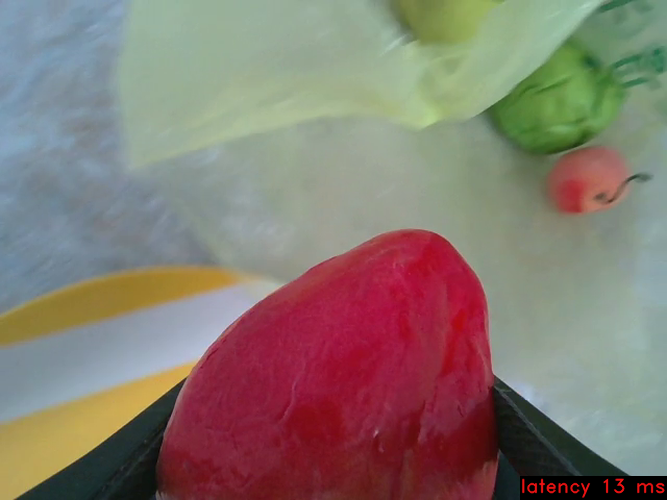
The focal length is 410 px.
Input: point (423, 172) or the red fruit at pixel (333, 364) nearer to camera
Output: the red fruit at pixel (333, 364)
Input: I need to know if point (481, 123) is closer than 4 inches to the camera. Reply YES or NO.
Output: NO
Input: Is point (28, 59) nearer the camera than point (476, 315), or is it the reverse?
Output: point (476, 315)
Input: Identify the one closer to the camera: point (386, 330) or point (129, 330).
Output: point (386, 330)
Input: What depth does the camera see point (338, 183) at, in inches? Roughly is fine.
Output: around 9 inches
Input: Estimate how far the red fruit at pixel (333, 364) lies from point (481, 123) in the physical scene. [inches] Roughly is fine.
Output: around 10 inches
